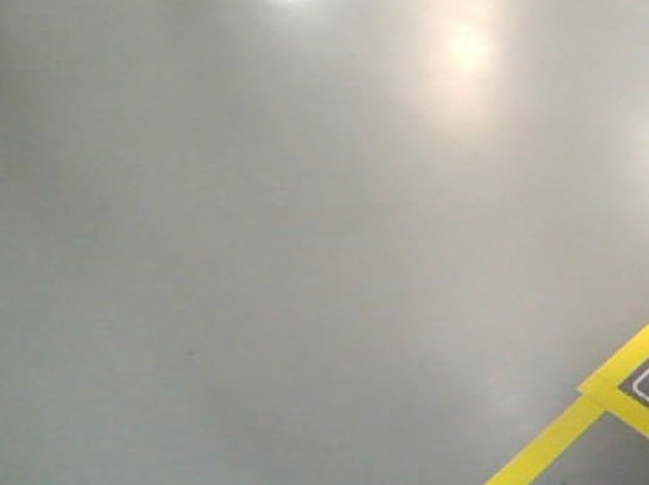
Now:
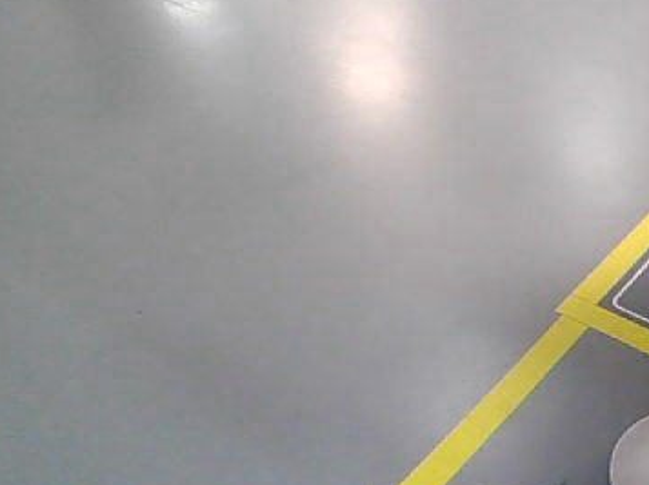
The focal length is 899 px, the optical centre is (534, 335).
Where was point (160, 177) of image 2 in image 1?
[229, 208]
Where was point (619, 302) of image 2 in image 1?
[639, 386]
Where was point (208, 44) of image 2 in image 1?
[289, 67]
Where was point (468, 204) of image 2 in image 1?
[511, 265]
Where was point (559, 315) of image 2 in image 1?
[579, 394]
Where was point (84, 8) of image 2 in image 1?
[179, 17]
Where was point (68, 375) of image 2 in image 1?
[123, 408]
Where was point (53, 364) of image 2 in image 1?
[111, 395]
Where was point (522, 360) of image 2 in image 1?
[538, 438]
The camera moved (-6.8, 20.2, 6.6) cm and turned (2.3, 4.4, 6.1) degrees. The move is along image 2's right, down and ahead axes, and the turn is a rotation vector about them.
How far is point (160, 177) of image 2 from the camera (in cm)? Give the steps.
Same point in image 1: (229, 208)
Lens distortion: small
Without the rotation = (229, 208) rotated by (-2.3, -4.4, -6.1) degrees = (141, 279)
Shift in y = 279 - 177 = 102 px
Pixels from centre = 279 - 335 = -56 px
Depth = (focal length * move down - pixels from centre * move ahead) / shift = (899 * 20.2 - (-56) * 6.6) / 102 = (18159.8 - (-369.6)) / 102 = 18529.4 / 102 = 181.7 cm
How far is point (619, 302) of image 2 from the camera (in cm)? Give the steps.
Same point in image 1: (639, 386)
Lens distortion: small
Without the rotation = (639, 386) rotated by (-2.3, -4.4, -6.1) degrees = (577, 414)
Shift in y = 414 - 302 = 112 px
Pixels from centre = 414 - 335 = 79 px
Depth = (focal length * move down - pixels from centre * move ahead) / shift = (899 * 20.2 - 79 * 6.6) / 112 = (18159.8 - 521.4) / 112 = 17638.4 / 112 = 157.5 cm
